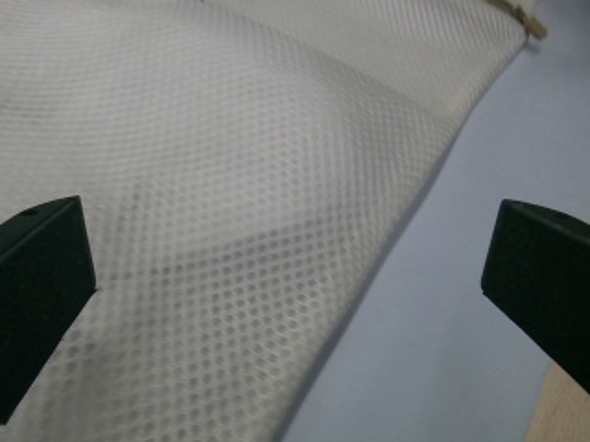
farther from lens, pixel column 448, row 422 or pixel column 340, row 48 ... pixel column 340, row 48
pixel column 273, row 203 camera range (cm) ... 15.7
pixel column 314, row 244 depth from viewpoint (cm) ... 15.6
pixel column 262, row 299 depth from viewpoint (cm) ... 14.3
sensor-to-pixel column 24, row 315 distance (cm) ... 6.6
